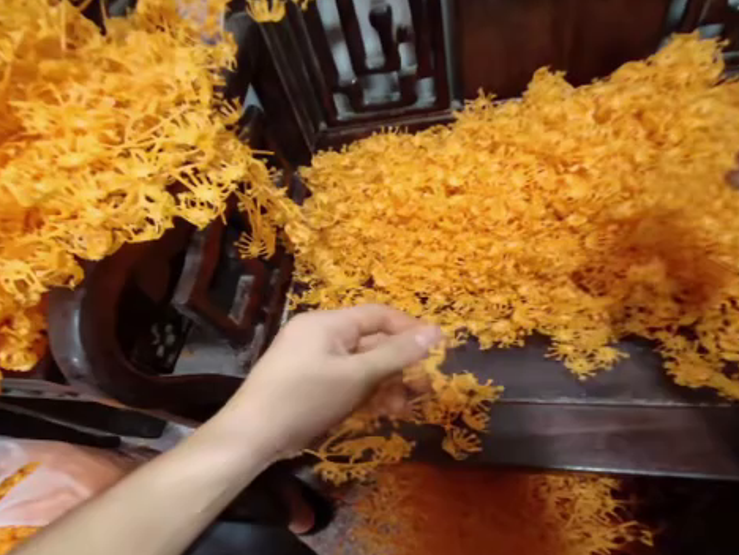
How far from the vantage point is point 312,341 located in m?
0.239

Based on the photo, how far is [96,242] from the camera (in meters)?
0.282

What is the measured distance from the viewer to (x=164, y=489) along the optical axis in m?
0.202

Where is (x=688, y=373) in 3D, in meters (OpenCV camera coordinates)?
(0.257, 0.106, 0.411)

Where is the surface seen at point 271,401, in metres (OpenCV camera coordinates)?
(-0.046, 0.076, 0.217)

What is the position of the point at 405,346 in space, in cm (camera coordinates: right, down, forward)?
(1.8, 4.7, 25.0)

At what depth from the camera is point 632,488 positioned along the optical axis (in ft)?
1.712

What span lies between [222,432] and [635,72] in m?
0.533

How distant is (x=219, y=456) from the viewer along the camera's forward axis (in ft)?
0.681

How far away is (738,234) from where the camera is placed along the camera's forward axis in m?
0.433

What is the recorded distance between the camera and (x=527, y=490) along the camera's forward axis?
485 mm

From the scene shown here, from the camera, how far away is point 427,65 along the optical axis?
591 mm

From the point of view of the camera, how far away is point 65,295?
283 mm
